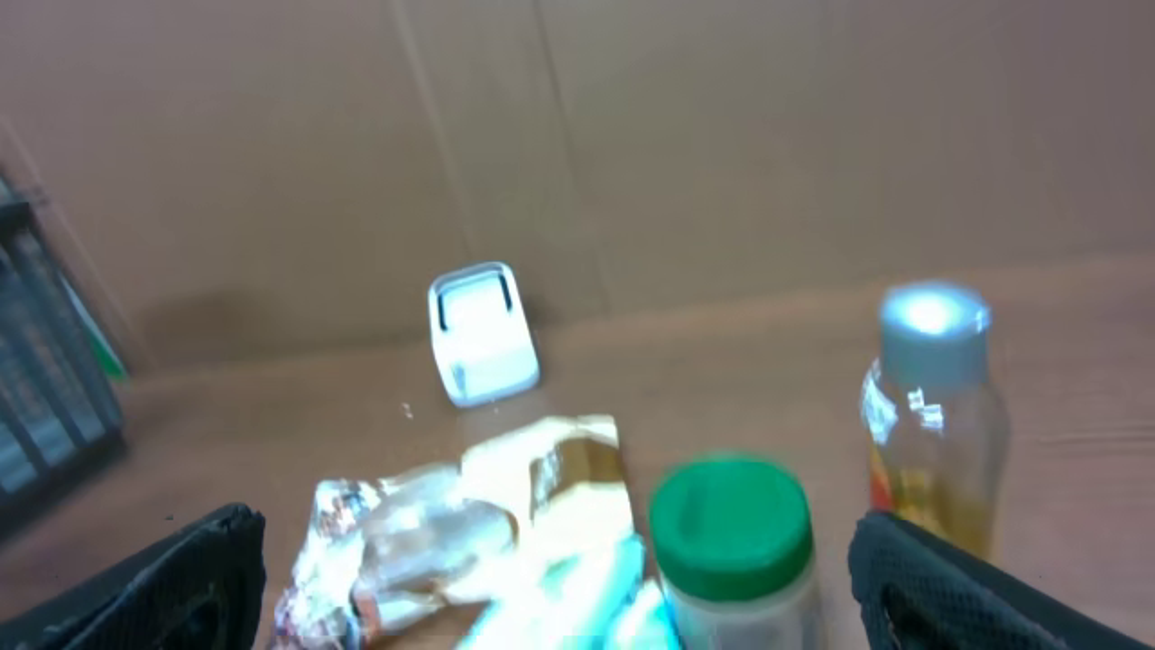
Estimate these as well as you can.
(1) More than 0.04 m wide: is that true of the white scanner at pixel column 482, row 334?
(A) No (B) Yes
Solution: B
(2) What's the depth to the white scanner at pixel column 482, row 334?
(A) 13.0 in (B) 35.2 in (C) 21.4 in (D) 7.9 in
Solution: C
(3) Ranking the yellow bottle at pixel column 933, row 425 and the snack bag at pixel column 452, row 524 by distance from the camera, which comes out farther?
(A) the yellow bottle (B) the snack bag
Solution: B
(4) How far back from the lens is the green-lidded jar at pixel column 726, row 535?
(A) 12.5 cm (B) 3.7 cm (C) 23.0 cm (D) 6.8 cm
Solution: C
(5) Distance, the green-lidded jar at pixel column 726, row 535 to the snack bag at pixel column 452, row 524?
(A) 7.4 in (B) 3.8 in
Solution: A
